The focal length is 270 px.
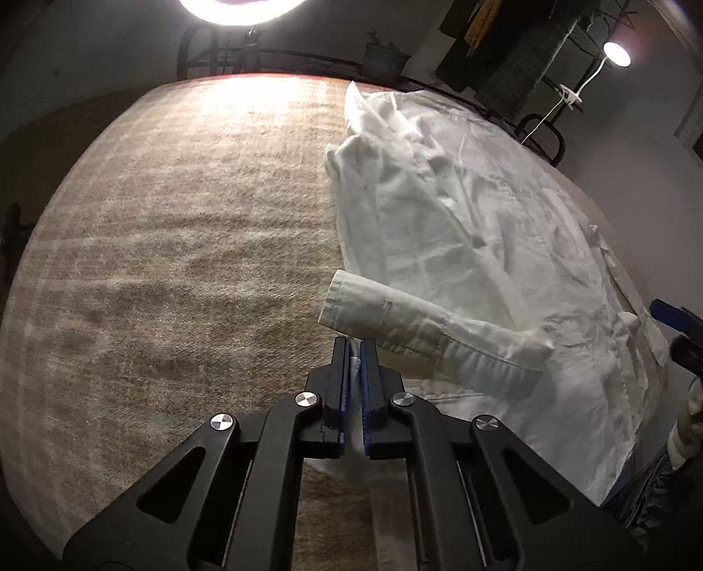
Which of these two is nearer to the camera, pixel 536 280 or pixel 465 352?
pixel 465 352

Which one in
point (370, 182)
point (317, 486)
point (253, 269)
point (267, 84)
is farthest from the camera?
point (267, 84)

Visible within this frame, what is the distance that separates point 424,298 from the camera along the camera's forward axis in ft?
0.534

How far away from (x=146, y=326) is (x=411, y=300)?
0.151 m

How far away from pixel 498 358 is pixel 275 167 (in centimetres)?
21.6

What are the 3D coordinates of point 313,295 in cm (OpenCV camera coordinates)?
(-2.2, 1.1, 15.6)

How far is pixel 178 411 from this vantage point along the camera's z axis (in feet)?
0.345

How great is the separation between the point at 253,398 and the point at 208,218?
12.4cm

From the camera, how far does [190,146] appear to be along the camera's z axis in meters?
0.209

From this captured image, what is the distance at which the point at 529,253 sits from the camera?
23.0cm

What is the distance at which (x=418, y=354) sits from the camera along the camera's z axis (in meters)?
0.131

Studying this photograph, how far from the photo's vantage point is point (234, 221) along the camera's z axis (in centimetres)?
17.2

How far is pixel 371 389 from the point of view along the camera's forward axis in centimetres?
8.4

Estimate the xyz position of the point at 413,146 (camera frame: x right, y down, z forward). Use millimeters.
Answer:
(67, -140, 261)

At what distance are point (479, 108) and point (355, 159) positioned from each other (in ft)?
3.558

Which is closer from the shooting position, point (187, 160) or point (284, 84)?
point (187, 160)

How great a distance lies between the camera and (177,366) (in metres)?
0.117
